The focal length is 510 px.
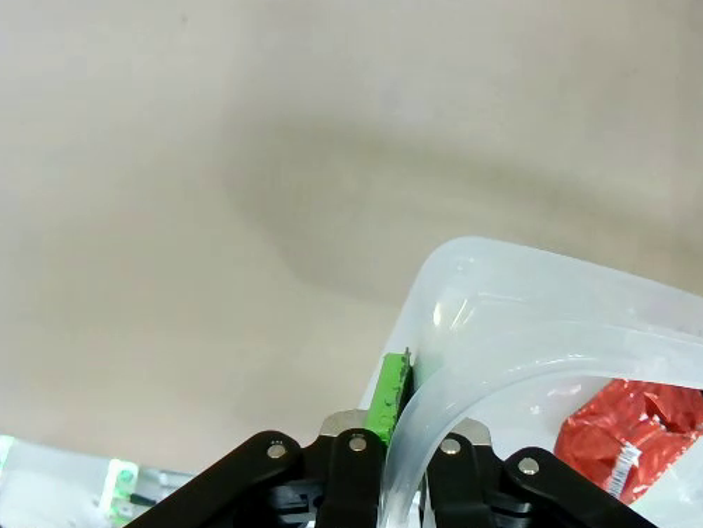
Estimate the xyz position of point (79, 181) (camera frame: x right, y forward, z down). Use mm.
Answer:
(-167, 280, -50)

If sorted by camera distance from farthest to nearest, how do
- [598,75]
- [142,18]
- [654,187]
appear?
[654,187], [598,75], [142,18]

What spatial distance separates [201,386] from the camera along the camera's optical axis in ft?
1.148

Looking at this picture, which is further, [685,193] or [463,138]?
[685,193]

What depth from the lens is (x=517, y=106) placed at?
0.935 feet

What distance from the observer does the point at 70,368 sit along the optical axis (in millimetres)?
335

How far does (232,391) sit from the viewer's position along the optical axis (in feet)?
1.162

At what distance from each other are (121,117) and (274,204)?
10.6 cm

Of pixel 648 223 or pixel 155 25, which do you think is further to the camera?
pixel 648 223

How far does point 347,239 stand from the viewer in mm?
313

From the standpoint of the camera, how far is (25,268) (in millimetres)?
299

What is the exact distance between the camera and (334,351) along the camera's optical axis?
0.347m

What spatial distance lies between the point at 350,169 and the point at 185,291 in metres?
0.131

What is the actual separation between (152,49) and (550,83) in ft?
0.769

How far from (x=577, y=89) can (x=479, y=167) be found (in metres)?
0.082

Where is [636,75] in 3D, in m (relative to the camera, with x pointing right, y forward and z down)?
(0.184, 0.280, -0.124)

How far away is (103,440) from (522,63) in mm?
413

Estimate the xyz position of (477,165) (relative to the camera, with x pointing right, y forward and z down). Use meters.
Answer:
(0.076, 0.299, -0.060)

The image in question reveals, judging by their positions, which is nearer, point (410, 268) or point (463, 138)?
point (463, 138)

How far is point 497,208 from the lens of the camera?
1.026ft

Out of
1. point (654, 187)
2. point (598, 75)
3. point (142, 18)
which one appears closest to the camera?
point (142, 18)

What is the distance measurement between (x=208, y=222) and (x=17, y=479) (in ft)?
1.293

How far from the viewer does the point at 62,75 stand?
251 mm
